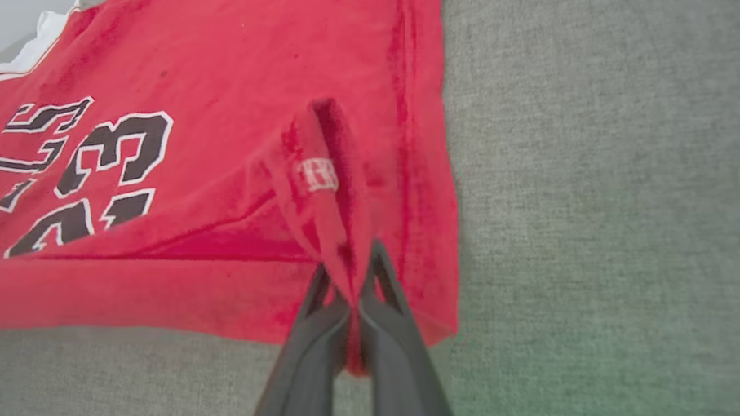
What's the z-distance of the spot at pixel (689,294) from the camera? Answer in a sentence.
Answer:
The spot at pixel (689,294) is at a depth of 4.3 inches.
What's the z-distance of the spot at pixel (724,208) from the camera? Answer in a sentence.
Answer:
The spot at pixel (724,208) is at a depth of 4.4 inches.
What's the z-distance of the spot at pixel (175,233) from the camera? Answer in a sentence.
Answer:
The spot at pixel (175,233) is at a depth of 5.7 inches.
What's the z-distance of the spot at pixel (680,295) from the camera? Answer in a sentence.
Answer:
The spot at pixel (680,295) is at a depth of 4.3 inches.
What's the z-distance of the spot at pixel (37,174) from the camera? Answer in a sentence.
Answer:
The spot at pixel (37,174) is at a depth of 8.5 inches.
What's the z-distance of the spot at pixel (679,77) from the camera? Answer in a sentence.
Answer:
The spot at pixel (679,77) is at a depth of 5.1 inches.
